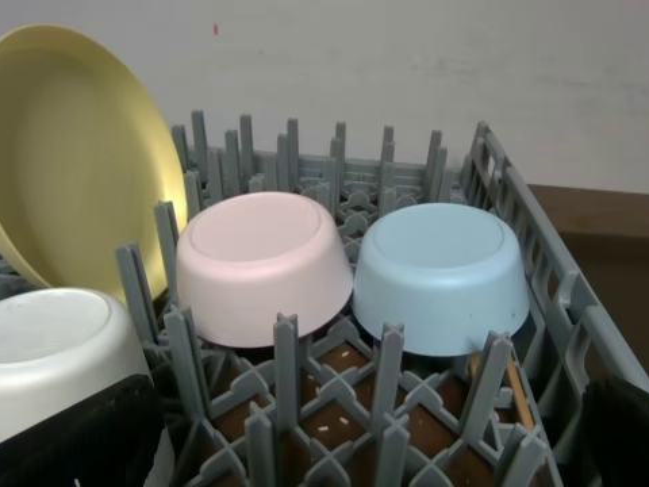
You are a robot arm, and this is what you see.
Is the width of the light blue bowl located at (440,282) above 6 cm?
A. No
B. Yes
B.
